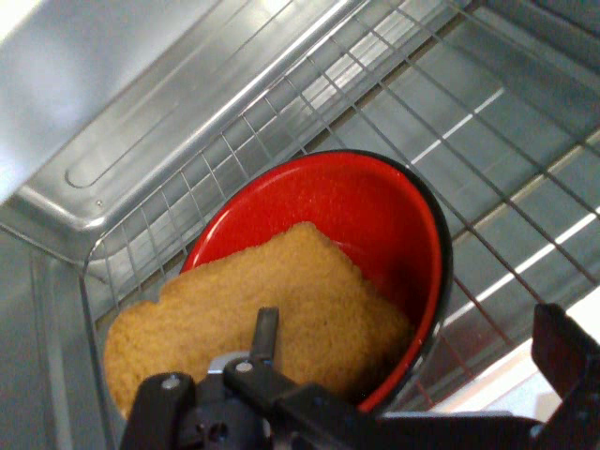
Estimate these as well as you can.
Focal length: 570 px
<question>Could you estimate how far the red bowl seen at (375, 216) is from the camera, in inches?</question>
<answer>11.6</answer>
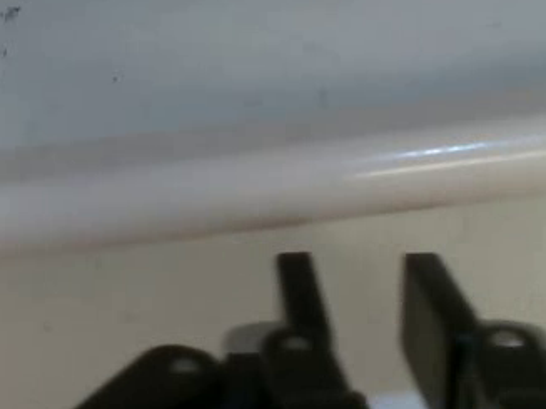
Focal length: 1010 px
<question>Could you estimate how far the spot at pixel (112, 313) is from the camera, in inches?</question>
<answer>10.8</answer>
